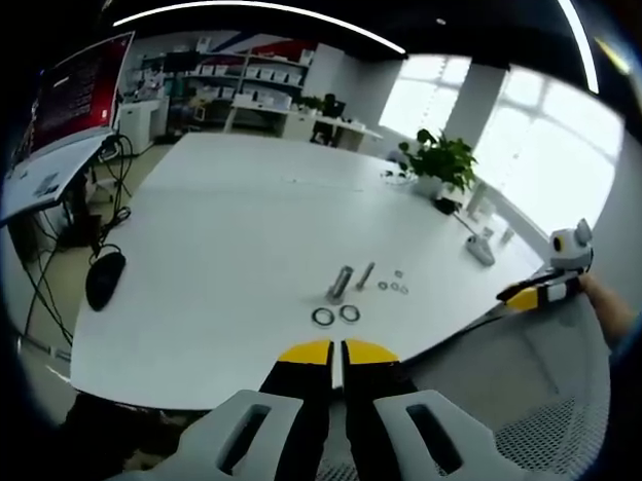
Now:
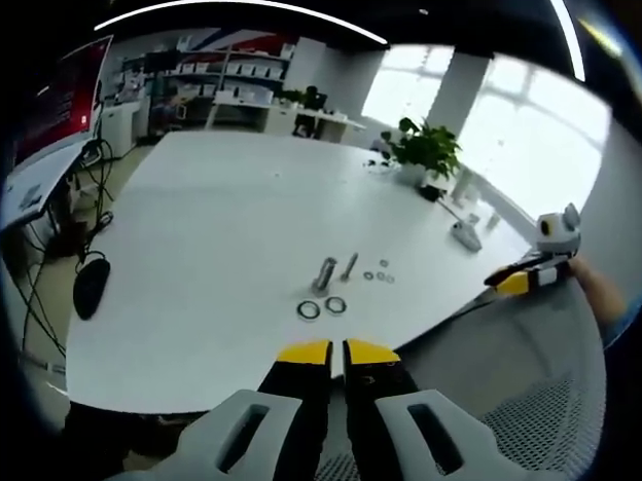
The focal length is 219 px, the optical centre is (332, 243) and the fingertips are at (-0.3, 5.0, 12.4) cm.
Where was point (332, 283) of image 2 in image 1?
[347, 291]
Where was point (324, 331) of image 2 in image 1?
[334, 336]
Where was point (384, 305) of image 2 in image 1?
[397, 316]
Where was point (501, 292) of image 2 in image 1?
[511, 307]
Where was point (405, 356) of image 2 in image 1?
[413, 367]
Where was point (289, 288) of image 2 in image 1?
[303, 295]
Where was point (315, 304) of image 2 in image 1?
[330, 312]
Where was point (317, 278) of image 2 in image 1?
[333, 285]
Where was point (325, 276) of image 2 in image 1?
[341, 285]
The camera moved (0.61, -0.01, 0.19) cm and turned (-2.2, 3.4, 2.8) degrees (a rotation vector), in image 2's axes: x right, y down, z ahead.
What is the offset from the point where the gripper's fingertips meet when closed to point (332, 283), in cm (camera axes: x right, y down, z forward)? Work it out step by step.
Same point in image 1: (347, 291)
Lens distortion: small
With the camera's turn undone = (347, 291) rotated by (2.2, -3.4, -2.8) degrees = (336, 282)
Parallax in x = 336 − 332 = 4 px, too small to triangulate
Estimated depth ≈ 37.6 cm
Right of the camera = (x − centre x) × depth / focal length = (332 − 332) × 37.6 / 219 = 0.0 cm
Down from the camera = (y − centre y) × depth / focal length = (283 − 243) × 37.6 / 219 = 6.9 cm
From the fingertips = (right, down, depth) − fingertips = (0.0, 6.9, 37.6) − (-0.3, 5.0, 12.4) = (0.3, 1.9, 25.2) cm
Between the fingers? no
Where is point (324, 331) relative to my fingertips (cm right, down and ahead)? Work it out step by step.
Same point in image 1: (334, 336)
Lens distortion: small
With the camera's turn undone = (334, 336) rotated by (2.2, -3.4, -2.8) degrees = (325, 326)
Parallax in y = 326 − 331 = -5 px, too small to triangulate
Estimated depth ≈ 29.7 cm
Right of the camera ≈ -1.2 cm
Down from the camera ≈ 12.7 cm
From the fingertips = (right, down, depth) − fingertips = (-1.2, 12.7, 29.7) − (-0.3, 5.0, 12.4) = (-0.9, 7.7, 17.3) cm
Between the fingers? no
